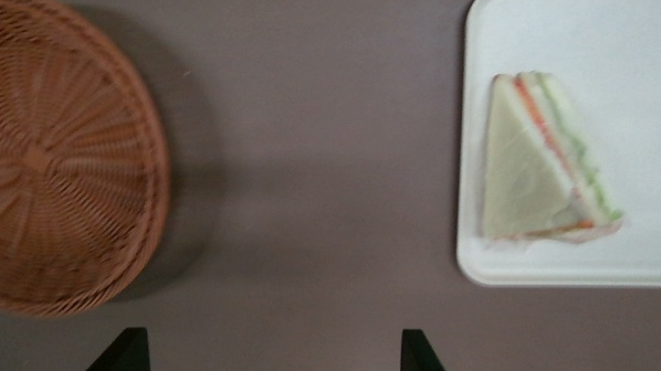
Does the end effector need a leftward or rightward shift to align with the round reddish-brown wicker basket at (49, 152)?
Left
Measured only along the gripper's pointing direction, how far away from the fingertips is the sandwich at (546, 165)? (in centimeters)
17.2 centimeters
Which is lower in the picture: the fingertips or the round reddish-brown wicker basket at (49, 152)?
The fingertips
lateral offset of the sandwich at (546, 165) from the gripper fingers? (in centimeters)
19.4 centimeters to the right
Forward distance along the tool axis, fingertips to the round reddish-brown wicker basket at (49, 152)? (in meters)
0.261 meters
